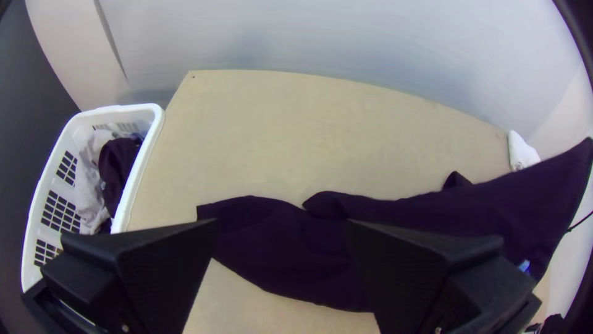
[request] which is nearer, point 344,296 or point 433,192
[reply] point 344,296
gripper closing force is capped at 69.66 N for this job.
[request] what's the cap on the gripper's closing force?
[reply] the closing force is capped at 69.66 N.
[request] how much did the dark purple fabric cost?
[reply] can't tell from the photo
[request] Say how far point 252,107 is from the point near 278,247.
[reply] 24.9 cm
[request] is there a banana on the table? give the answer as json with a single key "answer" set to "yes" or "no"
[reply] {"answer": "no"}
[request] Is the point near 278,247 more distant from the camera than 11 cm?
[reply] yep
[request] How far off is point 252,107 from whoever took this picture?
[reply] 37.7 cm
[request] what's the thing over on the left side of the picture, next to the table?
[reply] it's a white plastic laundry basket with slotted sides and some fabric inside.
